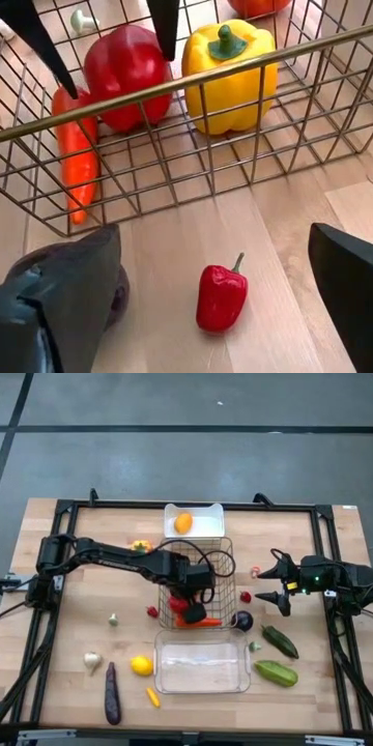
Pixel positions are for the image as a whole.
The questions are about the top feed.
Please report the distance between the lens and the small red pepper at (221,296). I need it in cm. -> Approx. 18.3 cm.
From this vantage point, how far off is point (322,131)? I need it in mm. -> Approx. 278 mm.
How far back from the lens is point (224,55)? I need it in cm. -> Approx. 24.2 cm.
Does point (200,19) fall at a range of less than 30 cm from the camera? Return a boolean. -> False
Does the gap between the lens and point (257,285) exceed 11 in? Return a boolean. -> False
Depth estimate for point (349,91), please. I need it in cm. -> Approx. 30.2 cm.
